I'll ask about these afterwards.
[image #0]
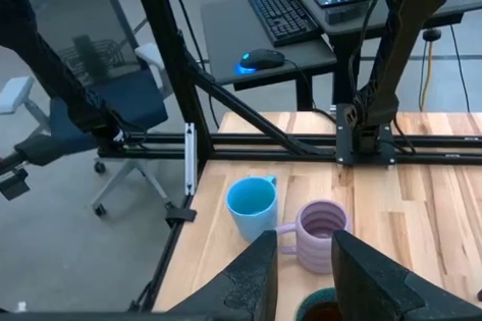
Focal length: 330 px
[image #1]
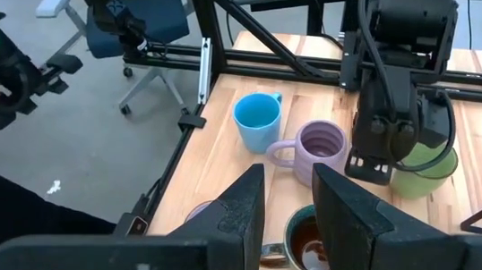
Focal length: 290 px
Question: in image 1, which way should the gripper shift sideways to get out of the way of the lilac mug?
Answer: Left

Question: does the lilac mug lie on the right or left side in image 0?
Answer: Right

